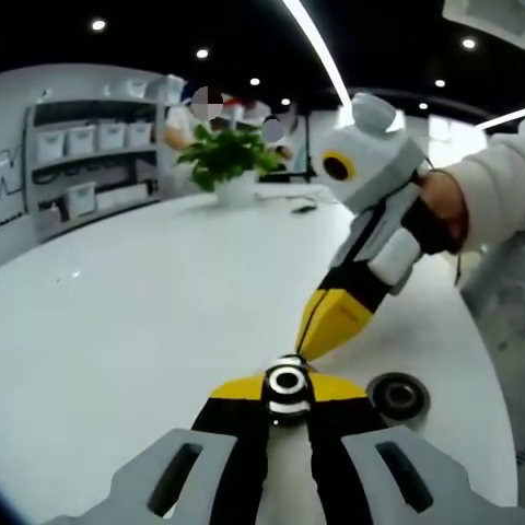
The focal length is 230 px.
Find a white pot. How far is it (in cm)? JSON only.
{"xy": [236, 191], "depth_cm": 76.9}
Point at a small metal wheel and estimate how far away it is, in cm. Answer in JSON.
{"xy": [399, 396], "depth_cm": 10.5}
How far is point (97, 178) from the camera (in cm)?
183.1
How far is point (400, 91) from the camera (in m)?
3.018
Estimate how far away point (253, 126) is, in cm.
358.9
